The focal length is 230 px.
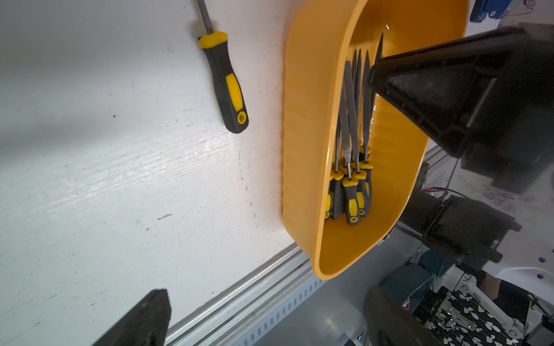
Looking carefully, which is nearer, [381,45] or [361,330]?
[381,45]

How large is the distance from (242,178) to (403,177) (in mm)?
191

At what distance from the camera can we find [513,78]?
12.5 cm

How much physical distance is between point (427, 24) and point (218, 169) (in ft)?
0.724

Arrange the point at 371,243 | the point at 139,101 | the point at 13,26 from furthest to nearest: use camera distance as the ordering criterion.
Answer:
the point at 371,243, the point at 139,101, the point at 13,26

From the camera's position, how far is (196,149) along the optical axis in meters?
0.164

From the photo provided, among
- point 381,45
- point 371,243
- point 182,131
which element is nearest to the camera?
point 182,131

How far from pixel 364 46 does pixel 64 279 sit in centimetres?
29.5

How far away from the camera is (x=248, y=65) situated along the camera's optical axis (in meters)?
0.162

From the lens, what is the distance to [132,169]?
0.143 m

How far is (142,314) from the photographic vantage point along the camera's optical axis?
0.077 m

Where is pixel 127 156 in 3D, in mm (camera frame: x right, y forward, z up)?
(-92, 138, 10)

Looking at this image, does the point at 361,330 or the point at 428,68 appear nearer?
the point at 428,68

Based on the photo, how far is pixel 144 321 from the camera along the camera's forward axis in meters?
0.077

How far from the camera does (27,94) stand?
10.2 cm

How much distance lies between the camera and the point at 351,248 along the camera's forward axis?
0.258 meters

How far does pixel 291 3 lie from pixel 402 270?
702 mm

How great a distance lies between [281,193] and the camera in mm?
241

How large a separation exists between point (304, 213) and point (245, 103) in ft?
0.317

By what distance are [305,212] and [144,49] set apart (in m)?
0.153

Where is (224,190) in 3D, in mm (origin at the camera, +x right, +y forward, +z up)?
(-45, 195, -14)

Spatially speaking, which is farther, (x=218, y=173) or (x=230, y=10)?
(x=218, y=173)

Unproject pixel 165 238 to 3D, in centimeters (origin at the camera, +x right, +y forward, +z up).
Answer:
(-8.7, 17.8, -4.8)
